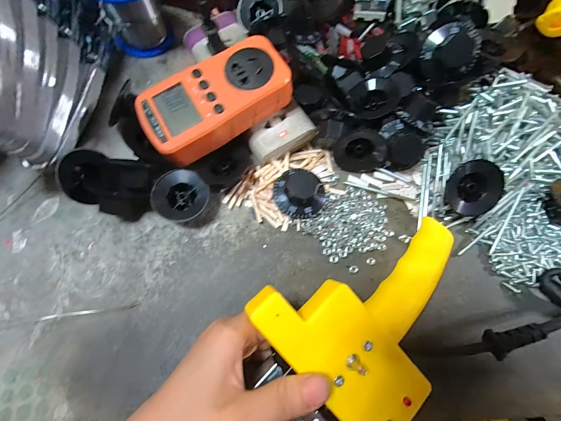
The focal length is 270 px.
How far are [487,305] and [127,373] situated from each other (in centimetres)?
30.9

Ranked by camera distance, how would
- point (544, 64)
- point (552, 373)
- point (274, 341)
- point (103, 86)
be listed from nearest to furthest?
point (274, 341) < point (552, 373) < point (103, 86) < point (544, 64)

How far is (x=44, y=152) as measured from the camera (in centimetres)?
24.0

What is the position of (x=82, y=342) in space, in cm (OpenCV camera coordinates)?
(-15.9, 10.5, 21.1)

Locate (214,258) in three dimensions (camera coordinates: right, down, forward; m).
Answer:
(-0.060, 0.043, 0.238)

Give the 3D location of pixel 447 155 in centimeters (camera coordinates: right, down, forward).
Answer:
(15.7, -5.2, 25.4)

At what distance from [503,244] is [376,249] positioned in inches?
4.66

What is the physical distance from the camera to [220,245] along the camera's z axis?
24.3cm

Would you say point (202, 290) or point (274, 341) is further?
point (202, 290)

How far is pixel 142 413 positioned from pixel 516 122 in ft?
1.27

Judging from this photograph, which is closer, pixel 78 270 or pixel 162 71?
pixel 78 270

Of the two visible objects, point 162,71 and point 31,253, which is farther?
point 162,71

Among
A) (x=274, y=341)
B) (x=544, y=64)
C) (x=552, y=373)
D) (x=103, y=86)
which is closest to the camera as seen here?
(x=274, y=341)

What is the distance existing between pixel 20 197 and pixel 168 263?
15.8cm

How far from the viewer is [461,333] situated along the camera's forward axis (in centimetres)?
23.5

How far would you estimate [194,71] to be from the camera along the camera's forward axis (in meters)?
0.23

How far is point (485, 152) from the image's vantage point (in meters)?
0.25

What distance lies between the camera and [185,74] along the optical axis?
228 mm

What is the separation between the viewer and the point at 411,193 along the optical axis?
26.5 centimetres

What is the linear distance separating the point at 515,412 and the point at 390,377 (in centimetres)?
13.3

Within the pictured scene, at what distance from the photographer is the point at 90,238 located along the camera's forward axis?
240 mm

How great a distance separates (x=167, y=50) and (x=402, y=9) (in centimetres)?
27.7

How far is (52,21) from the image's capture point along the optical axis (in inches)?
9.12
